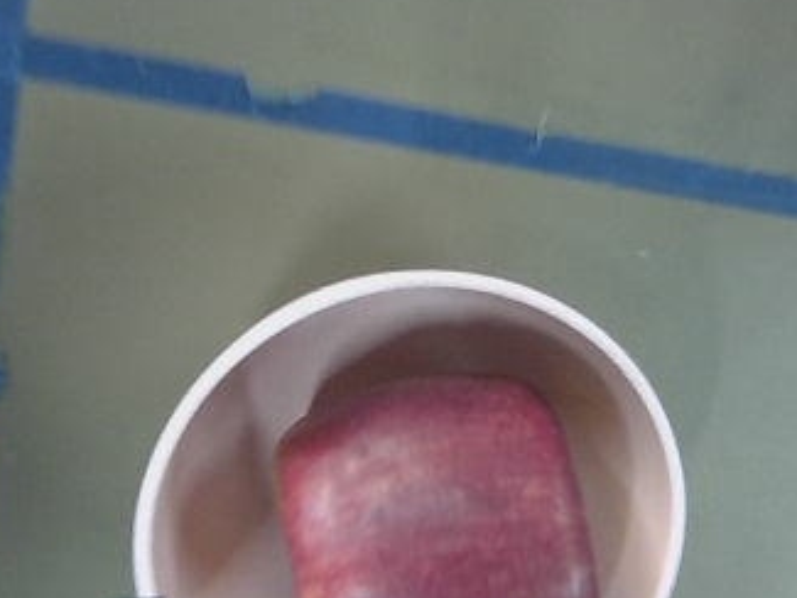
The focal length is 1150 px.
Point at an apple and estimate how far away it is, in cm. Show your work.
Position in the image: (427, 488)
Endpoints: (294, 572), (585, 517)
Apparent span = sqrt((585 - 294)^2 + (572 - 517)^2) = 296 px
Actual span: about 6.1 cm
Distance = focal length * actual span / apparent span = 1150 * 6.1 / 296 = 23.7 cm
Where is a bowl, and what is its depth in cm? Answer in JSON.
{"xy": [209, 552], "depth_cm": 26.2}
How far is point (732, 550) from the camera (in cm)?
32.5
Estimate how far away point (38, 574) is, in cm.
29.0
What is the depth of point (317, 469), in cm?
23.6
